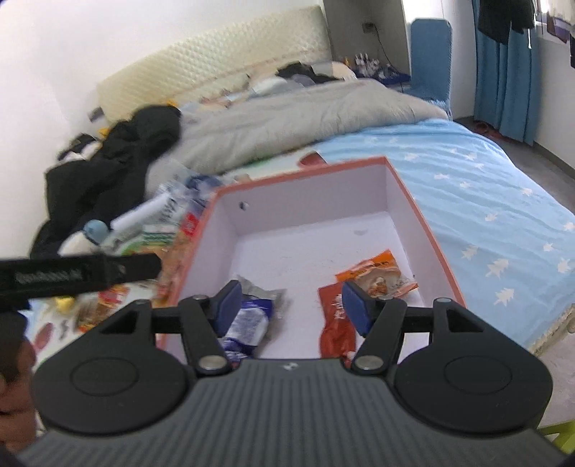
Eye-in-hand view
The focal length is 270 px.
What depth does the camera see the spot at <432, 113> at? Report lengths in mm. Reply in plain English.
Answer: The spot at <432, 113> sits about 729 millimeters away.
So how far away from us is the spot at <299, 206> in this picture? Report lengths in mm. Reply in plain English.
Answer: Roughly 484 millimeters from the viewpoint.
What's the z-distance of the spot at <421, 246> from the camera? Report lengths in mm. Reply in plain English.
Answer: 306 millimeters.
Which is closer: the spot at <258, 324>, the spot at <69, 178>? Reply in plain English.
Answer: It looks like the spot at <258, 324> is nearer.
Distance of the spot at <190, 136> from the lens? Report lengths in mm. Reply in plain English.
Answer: 816 millimeters from the camera.
